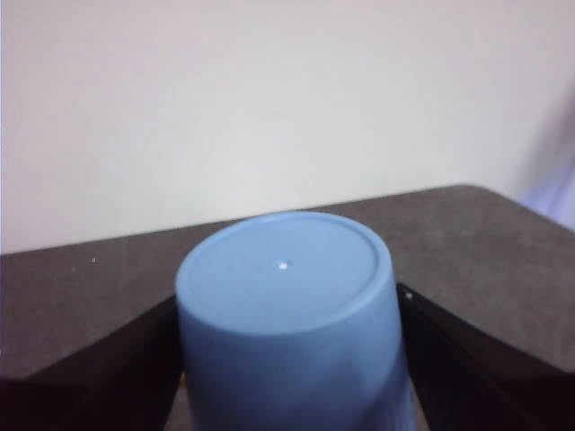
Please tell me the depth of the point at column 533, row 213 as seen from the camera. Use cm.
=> Approx. 79.9 cm.
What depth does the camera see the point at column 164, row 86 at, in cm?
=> Approx. 57.2 cm.
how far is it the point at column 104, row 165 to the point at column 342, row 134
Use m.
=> Approx. 0.379 m.
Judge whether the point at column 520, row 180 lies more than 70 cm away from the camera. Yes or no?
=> Yes.
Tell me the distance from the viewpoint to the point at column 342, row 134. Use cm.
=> Approx. 70.0 cm.
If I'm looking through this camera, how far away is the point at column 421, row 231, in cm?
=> Approx. 71.8 cm.
